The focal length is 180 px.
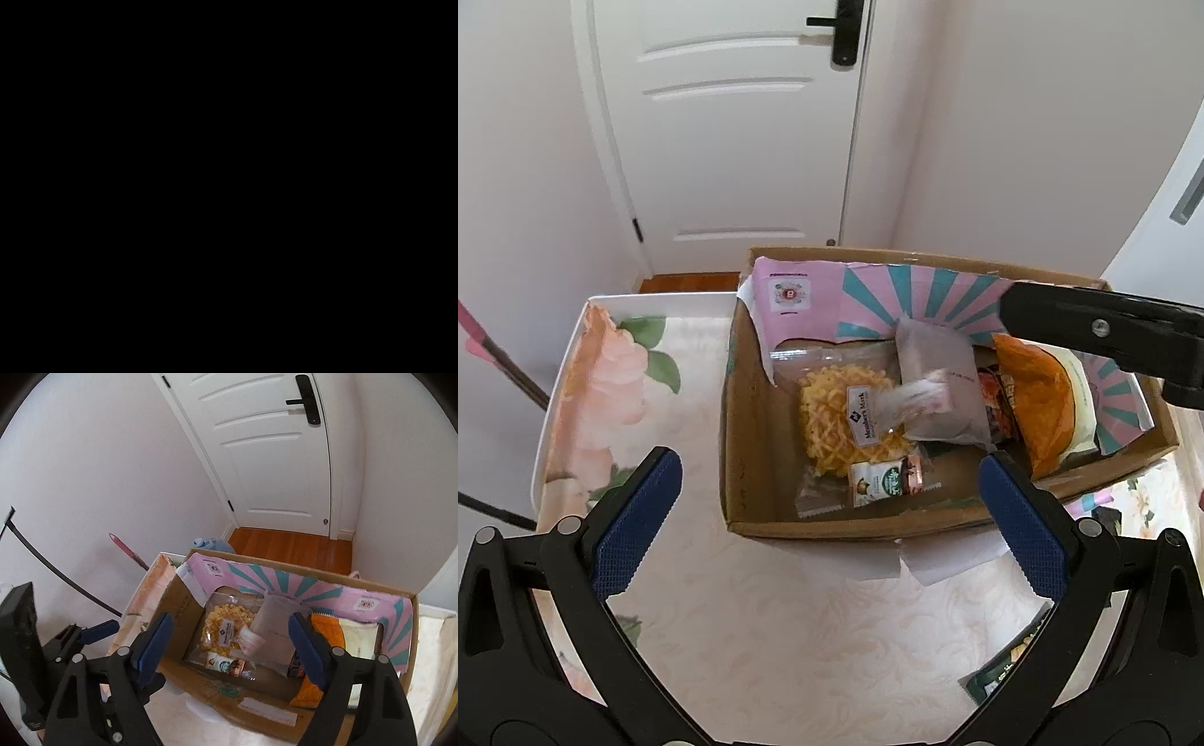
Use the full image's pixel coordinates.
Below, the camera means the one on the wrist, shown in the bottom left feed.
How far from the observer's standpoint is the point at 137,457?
661mm

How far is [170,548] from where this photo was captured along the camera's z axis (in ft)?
3.290

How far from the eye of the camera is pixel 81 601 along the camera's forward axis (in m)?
0.588

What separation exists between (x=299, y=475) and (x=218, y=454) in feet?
1.665

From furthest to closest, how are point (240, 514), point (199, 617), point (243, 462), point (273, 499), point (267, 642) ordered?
point (240, 514), point (273, 499), point (243, 462), point (199, 617), point (267, 642)

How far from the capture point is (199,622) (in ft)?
0.956

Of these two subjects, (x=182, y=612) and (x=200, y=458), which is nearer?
(x=182, y=612)

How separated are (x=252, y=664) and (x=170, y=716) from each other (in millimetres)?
182

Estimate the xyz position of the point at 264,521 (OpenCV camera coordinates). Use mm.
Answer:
(278, -373, 1316)

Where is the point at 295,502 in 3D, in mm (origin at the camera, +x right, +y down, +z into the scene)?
(432, -434, 1032)

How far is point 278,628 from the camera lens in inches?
8.00

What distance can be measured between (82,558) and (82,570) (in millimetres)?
52

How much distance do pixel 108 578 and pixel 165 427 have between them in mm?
881

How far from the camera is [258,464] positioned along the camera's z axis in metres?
0.901

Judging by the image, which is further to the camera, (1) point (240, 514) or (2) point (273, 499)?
(1) point (240, 514)

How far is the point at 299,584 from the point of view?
19.9 centimetres

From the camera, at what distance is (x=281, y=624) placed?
0.673 ft
